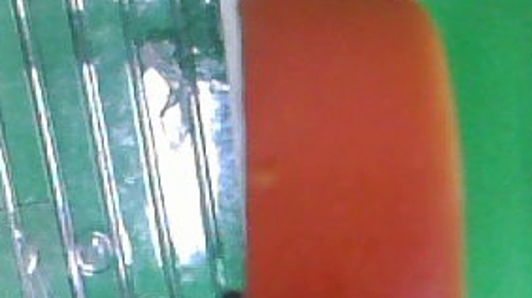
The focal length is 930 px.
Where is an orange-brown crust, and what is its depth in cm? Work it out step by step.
Location: (353, 270)
Edges: (247, 241), (463, 230)
Apparent size = √((463 - 247)² + (241 - 230)²) = 216 px
Actual size ≈ 1.8 cm
Depth = focal length · actual size / apparent size = 930 · 1.8 / 216 = 7.8 cm
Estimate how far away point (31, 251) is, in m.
0.217
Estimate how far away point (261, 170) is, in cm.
7.5
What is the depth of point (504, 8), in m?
0.209
